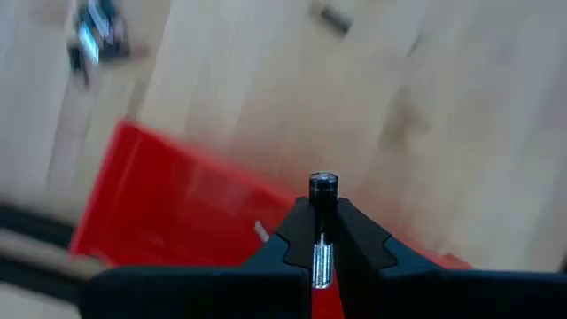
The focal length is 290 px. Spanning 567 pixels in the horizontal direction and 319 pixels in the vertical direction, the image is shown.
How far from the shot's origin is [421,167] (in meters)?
0.289

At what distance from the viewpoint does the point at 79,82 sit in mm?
282

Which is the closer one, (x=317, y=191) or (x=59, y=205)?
(x=317, y=191)

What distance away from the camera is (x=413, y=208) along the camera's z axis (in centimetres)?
29.4

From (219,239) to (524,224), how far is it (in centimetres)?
31.9

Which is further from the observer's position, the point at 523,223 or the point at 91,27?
the point at 523,223

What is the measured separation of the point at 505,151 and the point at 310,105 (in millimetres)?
203

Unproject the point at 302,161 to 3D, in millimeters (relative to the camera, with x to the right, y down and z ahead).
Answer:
(16, -1, 290)

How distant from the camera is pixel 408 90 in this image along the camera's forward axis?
0.281m

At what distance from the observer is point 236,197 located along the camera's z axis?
0.961 feet

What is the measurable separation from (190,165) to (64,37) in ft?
0.572

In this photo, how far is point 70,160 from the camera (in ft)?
0.955

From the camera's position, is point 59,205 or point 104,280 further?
point 59,205

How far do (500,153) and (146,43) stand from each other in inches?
14.54

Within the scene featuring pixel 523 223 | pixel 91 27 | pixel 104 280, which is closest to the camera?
pixel 104 280

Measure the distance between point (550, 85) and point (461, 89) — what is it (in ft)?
0.287

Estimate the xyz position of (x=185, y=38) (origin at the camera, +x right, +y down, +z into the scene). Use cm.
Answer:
(-9.8, -12.1, 27.7)

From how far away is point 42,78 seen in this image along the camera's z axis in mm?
282

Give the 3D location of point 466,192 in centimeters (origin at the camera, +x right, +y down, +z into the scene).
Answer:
(18.5, 3.1, 29.2)

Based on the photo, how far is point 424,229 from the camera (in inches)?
11.67

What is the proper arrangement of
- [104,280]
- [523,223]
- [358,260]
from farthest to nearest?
[523,223] → [358,260] → [104,280]

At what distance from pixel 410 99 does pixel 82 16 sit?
1.077 ft

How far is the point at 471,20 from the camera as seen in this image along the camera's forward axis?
27.2cm
